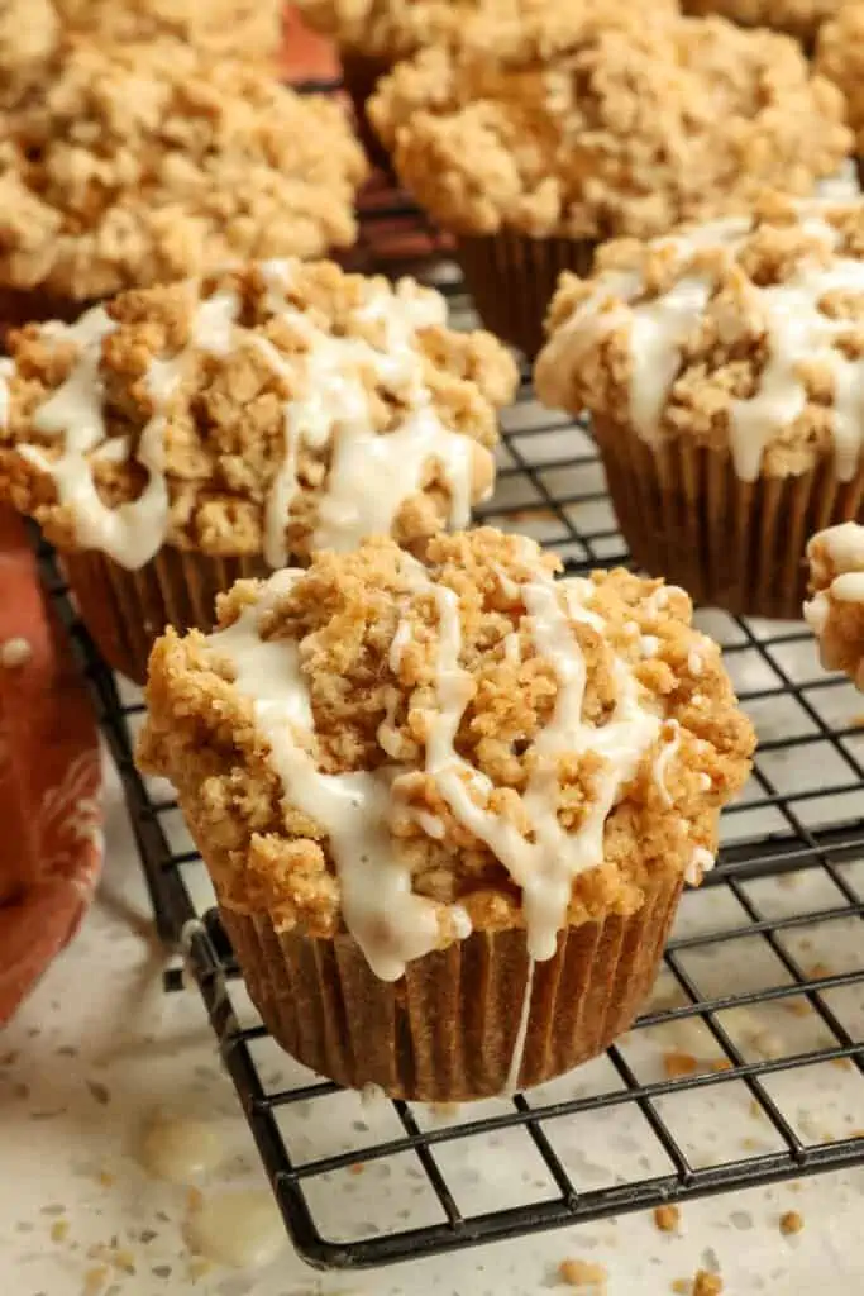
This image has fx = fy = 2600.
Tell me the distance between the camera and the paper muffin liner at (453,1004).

13.8 in

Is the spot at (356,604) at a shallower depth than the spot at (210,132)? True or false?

true

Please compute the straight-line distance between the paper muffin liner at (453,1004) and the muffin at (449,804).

1.3 in

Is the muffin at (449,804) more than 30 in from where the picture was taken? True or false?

false

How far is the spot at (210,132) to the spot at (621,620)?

7.4 in

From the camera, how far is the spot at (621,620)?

14.0 in

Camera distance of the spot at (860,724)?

17.8 in

